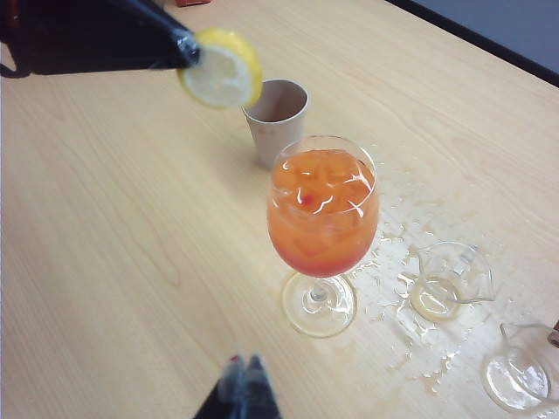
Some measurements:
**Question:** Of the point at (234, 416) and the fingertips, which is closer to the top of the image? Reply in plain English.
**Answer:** The fingertips are nearer the top of the image than the point at (234, 416).

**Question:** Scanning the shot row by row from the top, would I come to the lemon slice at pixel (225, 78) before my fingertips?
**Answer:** Yes.

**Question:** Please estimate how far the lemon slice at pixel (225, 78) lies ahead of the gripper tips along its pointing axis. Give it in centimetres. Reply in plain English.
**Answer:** Ignoring sideways offset, the lemon slice at pixel (225, 78) is ahead of the fingertips along the tool axis by 14.5 centimetres.

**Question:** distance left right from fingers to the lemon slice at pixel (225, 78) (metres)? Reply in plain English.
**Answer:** To line the gripper up with the lemon slice at pixel (225, 78), it needs to move 0.024 metres to the left.

